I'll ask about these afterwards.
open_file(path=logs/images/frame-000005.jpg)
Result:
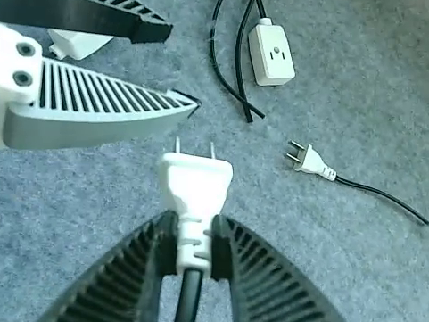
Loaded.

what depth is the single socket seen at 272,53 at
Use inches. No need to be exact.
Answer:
13 in.
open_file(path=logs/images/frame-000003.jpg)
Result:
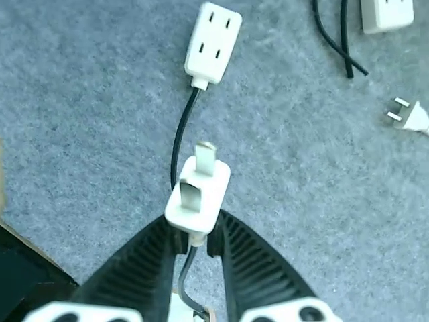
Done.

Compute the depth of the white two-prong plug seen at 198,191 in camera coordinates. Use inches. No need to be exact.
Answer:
4 in.
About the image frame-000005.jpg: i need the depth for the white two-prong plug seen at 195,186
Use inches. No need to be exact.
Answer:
5 in.
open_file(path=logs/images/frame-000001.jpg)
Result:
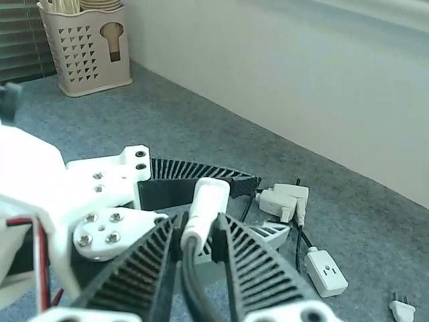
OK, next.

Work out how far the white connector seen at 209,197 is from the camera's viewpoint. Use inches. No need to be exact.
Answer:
5 in.
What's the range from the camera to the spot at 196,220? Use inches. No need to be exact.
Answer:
5 in.
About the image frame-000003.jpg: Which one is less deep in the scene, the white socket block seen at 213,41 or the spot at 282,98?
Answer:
The white socket block seen at 213,41.
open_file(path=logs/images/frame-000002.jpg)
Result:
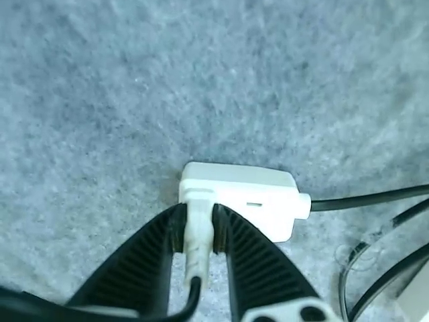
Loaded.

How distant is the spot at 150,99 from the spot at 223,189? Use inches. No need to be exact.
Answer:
2 in.
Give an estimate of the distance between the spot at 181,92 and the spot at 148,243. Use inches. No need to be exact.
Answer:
3 in.
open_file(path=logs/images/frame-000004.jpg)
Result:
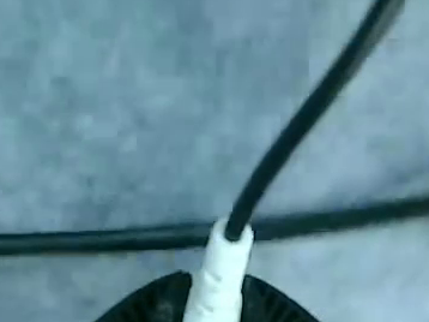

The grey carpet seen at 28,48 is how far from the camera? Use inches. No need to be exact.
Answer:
4 in.
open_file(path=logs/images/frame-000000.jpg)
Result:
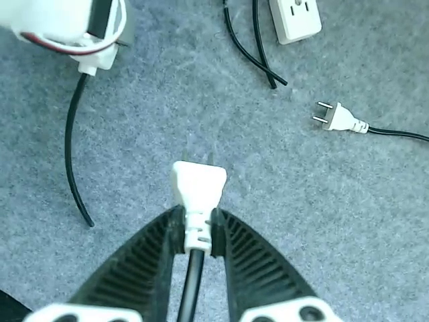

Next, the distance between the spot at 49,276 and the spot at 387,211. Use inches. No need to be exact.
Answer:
12 in.
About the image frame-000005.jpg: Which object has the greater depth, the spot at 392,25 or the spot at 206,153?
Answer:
The spot at 392,25.
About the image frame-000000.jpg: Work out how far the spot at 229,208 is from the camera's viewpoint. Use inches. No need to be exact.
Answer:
10 in.
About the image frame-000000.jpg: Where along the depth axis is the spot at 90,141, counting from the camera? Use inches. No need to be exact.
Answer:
10 in.
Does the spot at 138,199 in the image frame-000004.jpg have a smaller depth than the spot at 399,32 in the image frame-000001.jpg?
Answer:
Yes.
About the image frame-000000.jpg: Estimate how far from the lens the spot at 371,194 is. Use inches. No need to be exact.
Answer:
11 in.
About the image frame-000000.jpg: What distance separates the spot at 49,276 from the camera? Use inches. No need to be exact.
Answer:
10 in.
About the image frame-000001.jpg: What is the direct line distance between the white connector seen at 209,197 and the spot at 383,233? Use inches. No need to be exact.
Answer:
14 in.
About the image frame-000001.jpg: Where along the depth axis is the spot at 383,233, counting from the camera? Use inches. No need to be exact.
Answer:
16 in.
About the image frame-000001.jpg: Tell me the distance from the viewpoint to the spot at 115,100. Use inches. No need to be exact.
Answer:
23 in.
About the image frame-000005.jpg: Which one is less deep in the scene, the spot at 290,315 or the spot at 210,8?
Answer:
The spot at 290,315.
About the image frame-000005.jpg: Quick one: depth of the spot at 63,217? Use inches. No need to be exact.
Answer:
11 in.
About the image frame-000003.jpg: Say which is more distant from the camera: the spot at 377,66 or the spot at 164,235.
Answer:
The spot at 377,66.
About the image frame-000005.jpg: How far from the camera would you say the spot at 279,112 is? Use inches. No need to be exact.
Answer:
13 in.
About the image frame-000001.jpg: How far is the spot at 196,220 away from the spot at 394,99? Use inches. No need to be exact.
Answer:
18 in.
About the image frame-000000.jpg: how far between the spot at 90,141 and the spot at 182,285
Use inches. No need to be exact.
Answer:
6 in.
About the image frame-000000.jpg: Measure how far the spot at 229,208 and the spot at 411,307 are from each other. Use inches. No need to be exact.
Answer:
9 in.
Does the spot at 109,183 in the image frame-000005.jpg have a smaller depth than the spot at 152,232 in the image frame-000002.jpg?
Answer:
No.
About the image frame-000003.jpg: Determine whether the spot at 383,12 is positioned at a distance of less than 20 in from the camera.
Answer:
Yes.
